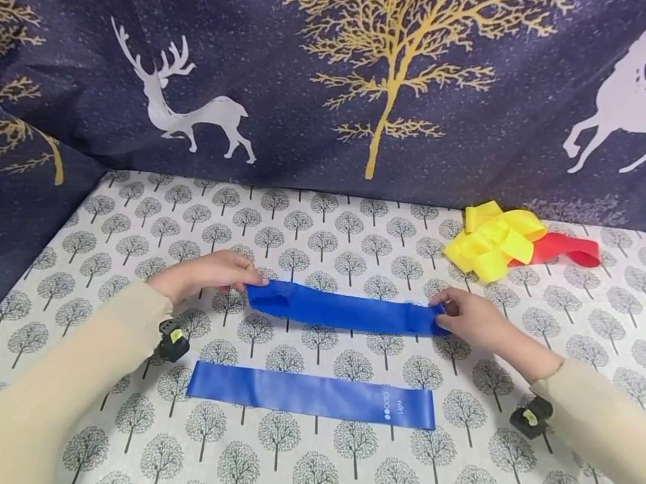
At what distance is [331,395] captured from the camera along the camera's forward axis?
1.438ft

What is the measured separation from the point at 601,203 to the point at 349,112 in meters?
0.44

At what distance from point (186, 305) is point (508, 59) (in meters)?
0.52

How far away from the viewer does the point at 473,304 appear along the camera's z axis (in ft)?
1.50

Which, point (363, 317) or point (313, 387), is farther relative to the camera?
point (363, 317)

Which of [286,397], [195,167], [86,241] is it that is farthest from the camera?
[195,167]

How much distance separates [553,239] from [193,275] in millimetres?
571

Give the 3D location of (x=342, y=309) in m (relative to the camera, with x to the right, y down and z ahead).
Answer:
(0.027, 0.108, 0.517)

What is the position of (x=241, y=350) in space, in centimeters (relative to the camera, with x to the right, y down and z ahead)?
(-10.9, 16.2, 46.7)

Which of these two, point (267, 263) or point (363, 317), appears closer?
point (363, 317)

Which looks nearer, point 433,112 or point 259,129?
point 433,112

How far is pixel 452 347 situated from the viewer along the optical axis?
490mm

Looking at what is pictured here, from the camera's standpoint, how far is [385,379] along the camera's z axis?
1.499 feet

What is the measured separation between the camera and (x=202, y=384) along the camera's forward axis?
17.05 inches

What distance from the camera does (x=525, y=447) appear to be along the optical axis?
41.9 centimetres

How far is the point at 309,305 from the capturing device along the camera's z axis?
51.4 centimetres

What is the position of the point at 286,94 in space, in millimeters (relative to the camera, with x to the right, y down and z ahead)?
(-49, -218, 487)

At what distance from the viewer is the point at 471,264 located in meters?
0.55

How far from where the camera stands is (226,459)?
38.0 cm

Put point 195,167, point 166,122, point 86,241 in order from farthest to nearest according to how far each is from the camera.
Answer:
1. point 195,167
2. point 86,241
3. point 166,122

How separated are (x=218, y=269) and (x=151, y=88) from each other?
283mm

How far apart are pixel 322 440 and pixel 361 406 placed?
0.205 ft

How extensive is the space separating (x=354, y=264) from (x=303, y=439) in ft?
0.92
